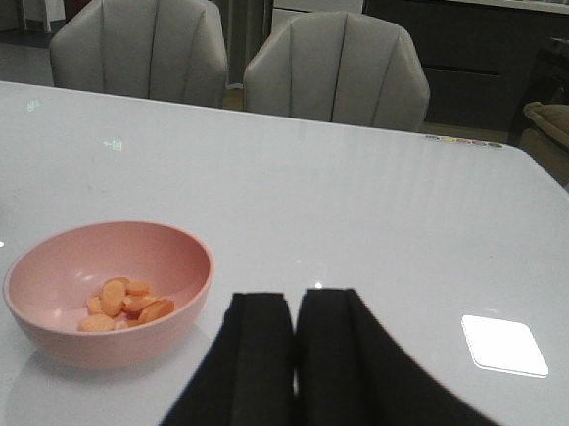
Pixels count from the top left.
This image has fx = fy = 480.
what's the gap in depth from the ham seen at (124, 304) to the white table seen at (364, 208)
Answer:
About 0.231 meters
the depth at the pink bowl seen at (112, 350)?
Answer:
About 0.288 meters
The point at (473, 410) closer than the point at (47, 184)?
Answer:
Yes
Depth estimate for the point at (2, 312), please.
Answer:
About 0.371 meters
What's the camera depth reading for the point at (360, 359)?
Answer:
About 0.086 meters
Find out if the point at (351, 255) is farther than 0.2 meters from the camera
Answer:
Yes
Need depth of the point at (172, 209) from the camera.
Answer:
About 0.544 meters
For this image, determine the depth of the point at (508, 289).
Answer:
About 0.470 meters
